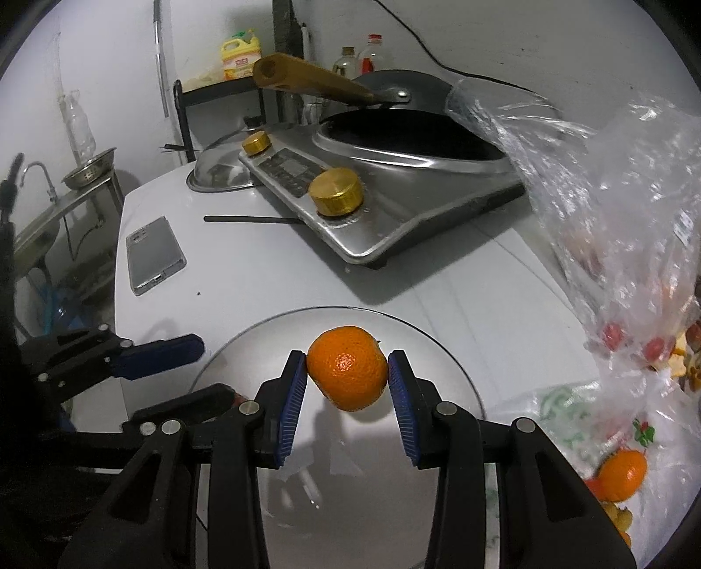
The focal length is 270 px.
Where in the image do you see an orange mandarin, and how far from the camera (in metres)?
(348, 368), 0.108 metres

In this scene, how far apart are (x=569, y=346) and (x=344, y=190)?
244mm

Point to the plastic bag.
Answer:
(614, 219)

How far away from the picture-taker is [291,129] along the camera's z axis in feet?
1.224

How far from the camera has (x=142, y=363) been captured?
0.113 metres

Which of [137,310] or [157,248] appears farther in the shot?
[157,248]

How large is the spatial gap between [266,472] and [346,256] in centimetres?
15.0

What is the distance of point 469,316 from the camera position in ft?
0.710

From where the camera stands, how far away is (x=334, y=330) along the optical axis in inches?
4.88

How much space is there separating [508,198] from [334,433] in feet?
1.225

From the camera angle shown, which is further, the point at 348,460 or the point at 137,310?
the point at 137,310

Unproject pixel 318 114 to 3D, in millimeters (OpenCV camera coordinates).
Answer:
(-67, -405, 542)

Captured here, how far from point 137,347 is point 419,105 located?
1.321ft

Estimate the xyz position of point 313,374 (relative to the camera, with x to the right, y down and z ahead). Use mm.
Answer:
(-15, 39, 115)

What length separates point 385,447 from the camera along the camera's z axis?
0.140 meters

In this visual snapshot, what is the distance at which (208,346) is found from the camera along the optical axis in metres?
0.200

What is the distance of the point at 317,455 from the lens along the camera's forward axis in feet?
0.453

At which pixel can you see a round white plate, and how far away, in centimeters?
[438, 350], 15.9 centimeters

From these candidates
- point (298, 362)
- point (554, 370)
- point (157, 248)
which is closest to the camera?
point (298, 362)

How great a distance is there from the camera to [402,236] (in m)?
0.179
